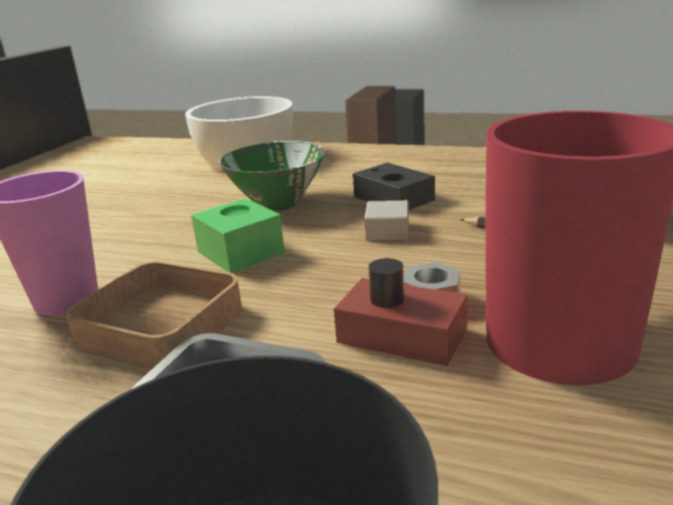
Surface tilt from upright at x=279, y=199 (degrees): 37
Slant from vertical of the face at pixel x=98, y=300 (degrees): 1
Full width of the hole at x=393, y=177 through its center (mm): 25
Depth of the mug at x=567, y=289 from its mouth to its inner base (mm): 132
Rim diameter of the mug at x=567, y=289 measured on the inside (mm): 92
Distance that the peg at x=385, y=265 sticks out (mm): 25
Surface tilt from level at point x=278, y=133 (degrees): 81
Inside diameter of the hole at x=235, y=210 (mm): 27
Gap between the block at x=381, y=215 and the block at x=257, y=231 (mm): 72
